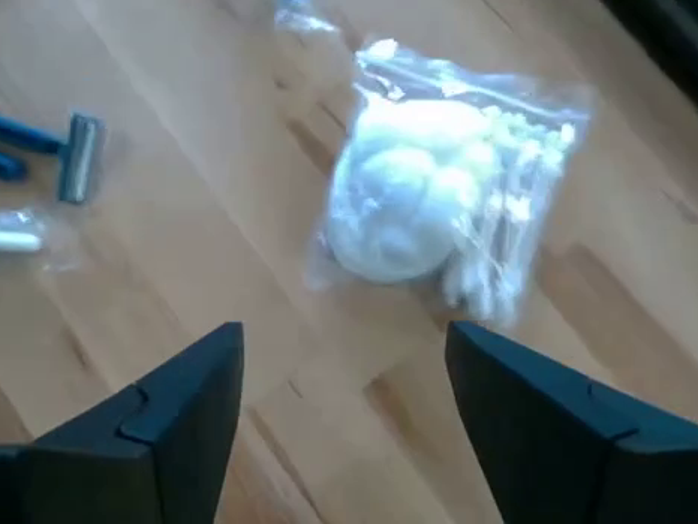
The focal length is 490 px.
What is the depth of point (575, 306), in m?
0.196
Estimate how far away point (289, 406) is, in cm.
20.7
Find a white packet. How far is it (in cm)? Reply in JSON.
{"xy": [441, 210], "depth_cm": 18.2}
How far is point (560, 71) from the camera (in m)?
0.201
